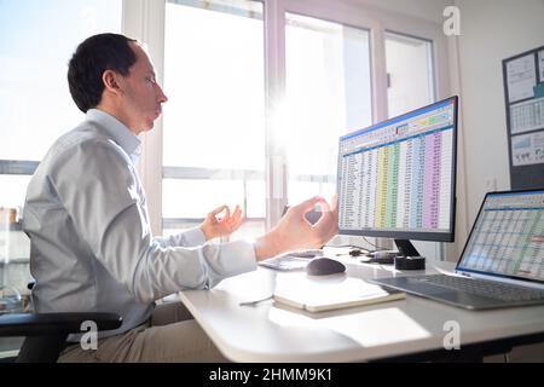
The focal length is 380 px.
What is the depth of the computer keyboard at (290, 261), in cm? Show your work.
Edges: (259, 264), (322, 255)
Physical size ≈ 22.7 cm
Size in pixels = √((322 − 259)² + (264 − 255)²) = 64 px
Depth = focal length × physical size / size in pixels = 380 × 22.7 / 64 = 134.8 cm
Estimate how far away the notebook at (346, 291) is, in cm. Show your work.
Edges: (274, 288), (405, 296)
Physical size ≈ 24.8 cm
Size in pixels = √((405 − 274)² + (296 − 288)²) = 131 px
Depth = focal length × physical size / size in pixels = 380 × 24.8 / 131 = 71.9 cm
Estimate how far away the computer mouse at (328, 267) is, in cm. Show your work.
Edges: (306, 266), (345, 266)
Physical size ≈ 10.9 cm
Size in pixels = 345 − 306 = 39 px
Depth = focal length × physical size / size in pixels = 380 × 10.9 / 39 = 106.2 cm
